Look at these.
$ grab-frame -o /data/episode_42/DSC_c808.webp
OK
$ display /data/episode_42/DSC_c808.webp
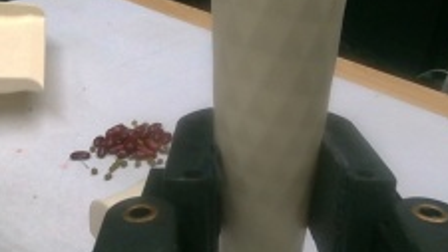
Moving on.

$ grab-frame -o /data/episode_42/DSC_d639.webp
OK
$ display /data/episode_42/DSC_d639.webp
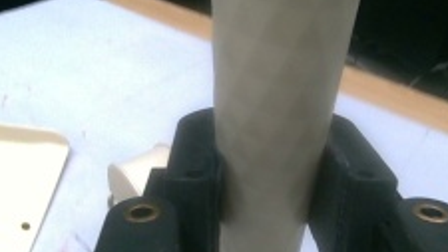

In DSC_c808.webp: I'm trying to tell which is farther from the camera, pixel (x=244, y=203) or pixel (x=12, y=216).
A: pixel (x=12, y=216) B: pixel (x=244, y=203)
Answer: A: pixel (x=12, y=216)
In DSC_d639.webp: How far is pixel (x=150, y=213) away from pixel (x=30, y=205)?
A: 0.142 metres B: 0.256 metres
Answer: B: 0.256 metres
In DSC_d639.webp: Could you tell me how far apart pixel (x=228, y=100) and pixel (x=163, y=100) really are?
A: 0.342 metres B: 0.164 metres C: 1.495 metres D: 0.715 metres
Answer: A: 0.342 metres
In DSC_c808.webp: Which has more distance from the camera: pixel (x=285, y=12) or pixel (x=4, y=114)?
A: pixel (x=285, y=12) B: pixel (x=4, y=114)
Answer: B: pixel (x=4, y=114)
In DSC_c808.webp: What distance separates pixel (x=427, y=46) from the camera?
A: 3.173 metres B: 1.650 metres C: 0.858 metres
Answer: B: 1.650 metres
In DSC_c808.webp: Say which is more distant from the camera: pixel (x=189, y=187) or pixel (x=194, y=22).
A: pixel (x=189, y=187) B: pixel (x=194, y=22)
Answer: B: pixel (x=194, y=22)
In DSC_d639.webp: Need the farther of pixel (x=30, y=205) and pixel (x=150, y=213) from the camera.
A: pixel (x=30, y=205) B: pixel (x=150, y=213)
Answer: A: pixel (x=30, y=205)
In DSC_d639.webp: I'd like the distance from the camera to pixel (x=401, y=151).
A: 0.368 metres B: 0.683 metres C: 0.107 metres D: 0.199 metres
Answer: A: 0.368 metres
